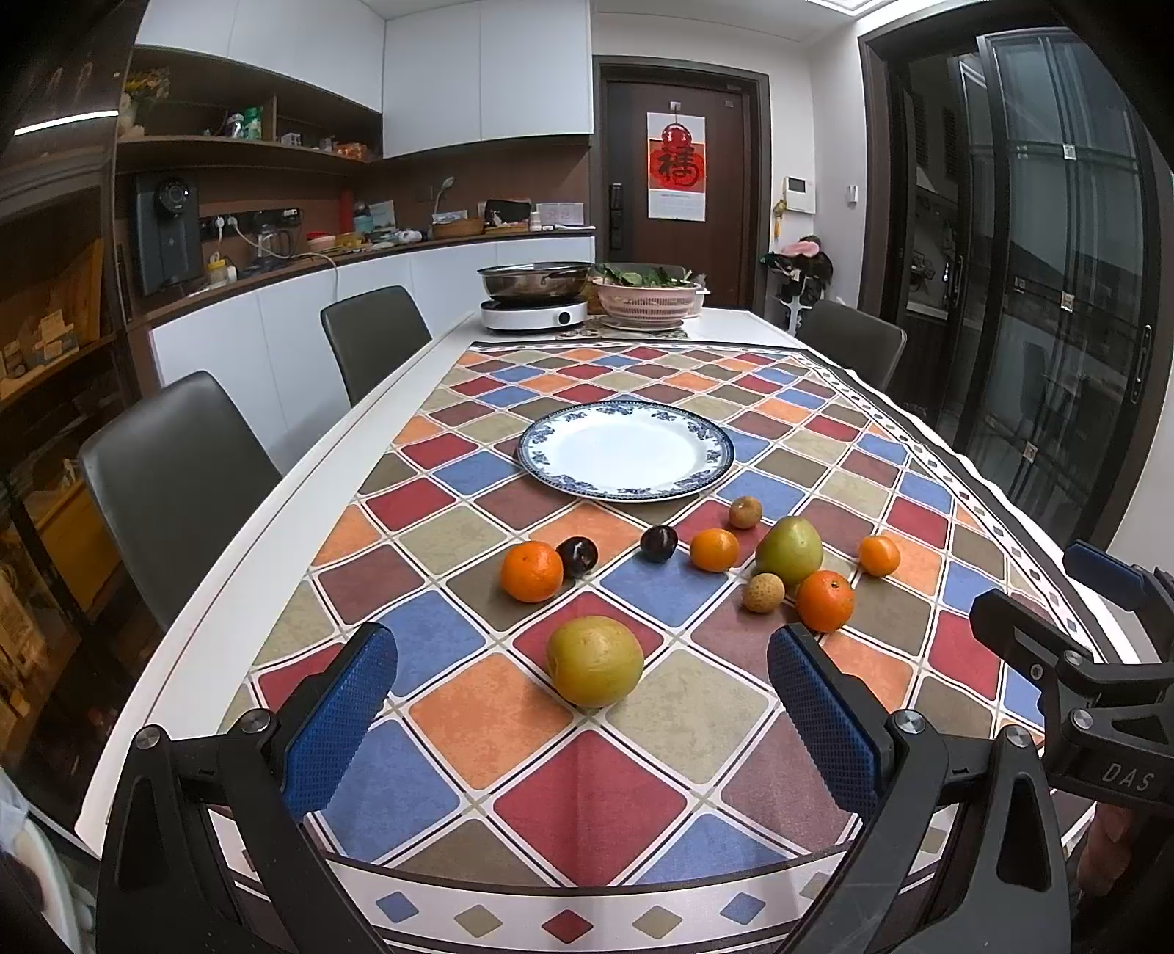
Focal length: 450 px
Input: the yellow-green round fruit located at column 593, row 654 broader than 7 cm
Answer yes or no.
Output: no
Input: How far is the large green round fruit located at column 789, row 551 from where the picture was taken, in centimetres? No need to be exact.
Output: Close to 27 cm.
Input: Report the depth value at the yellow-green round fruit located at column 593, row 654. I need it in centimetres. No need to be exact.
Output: Approximately 21 cm.
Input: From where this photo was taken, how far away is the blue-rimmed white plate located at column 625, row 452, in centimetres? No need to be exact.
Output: I'd estimate 46 cm.
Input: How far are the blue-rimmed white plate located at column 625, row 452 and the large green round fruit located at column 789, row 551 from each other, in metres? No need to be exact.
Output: Roughly 0.22 m.
